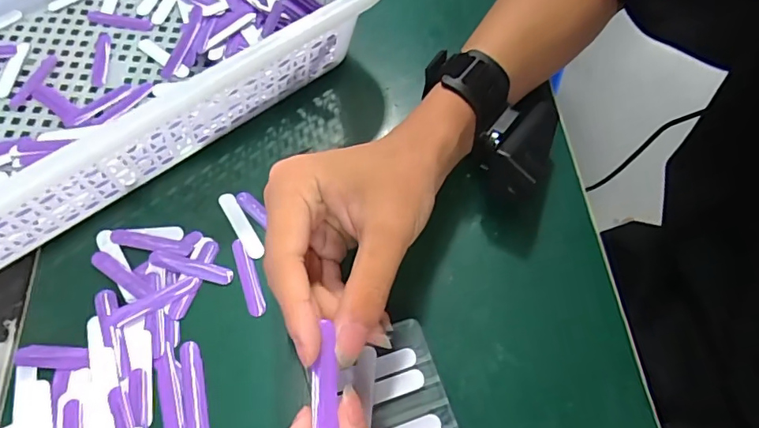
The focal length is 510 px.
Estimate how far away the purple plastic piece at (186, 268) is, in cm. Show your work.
Opposite edges: (149, 255), (233, 279)
Actual span ~ 5.2 cm
Span in the image = sqrt((233 - 149)**2 + (279 - 255)**2) = 87 px
Distance from the camera = focal length * actual span / span in the image = 510 * 5.2 / 87 = 30.5 cm
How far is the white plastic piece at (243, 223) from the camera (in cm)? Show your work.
Opposite edges: (224, 193), (259, 258)
Actual span ~ 4.7 cm
Span in the image = sqrt((259 - 224)**2 + (258 - 193)**2) = 74 px
Distance from the camera = focal length * actual span / span in the image = 510 * 4.7 / 74 = 32.4 cm
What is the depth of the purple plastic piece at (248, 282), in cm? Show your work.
Opposite edges: (238, 239), (259, 317)
Actual span ~ 4.9 cm
Span in the image = sqrt((259 - 238)**2 + (317 - 239)**2) = 81 px
Distance from the camera = focal length * actual span / span in the image = 510 * 4.9 / 81 = 30.9 cm
